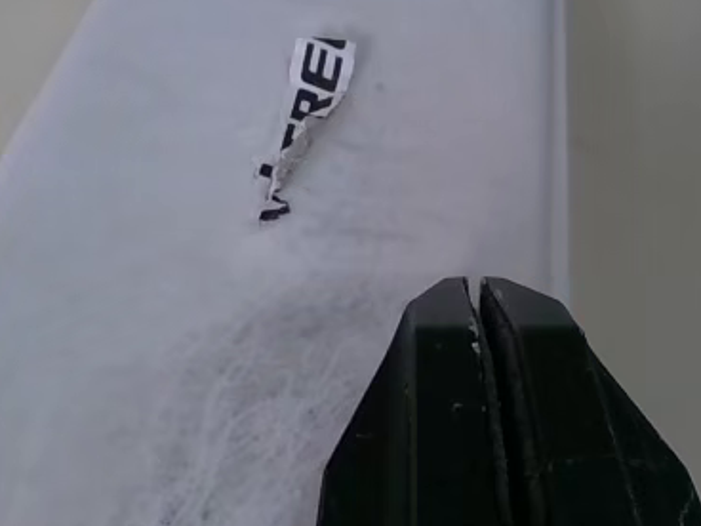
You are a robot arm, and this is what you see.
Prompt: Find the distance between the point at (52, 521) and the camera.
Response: 3.5 inches, roughly.

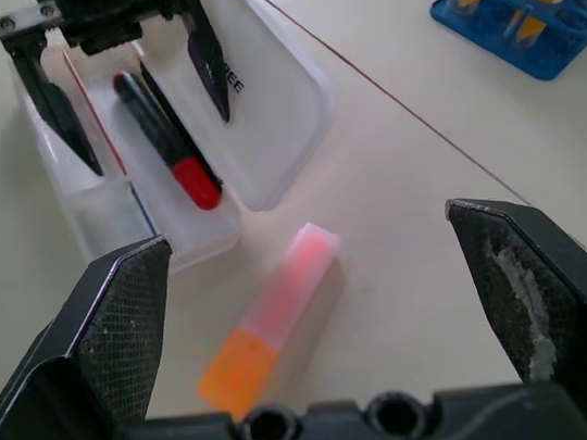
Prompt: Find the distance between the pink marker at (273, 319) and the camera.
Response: 9.1 inches, roughly.

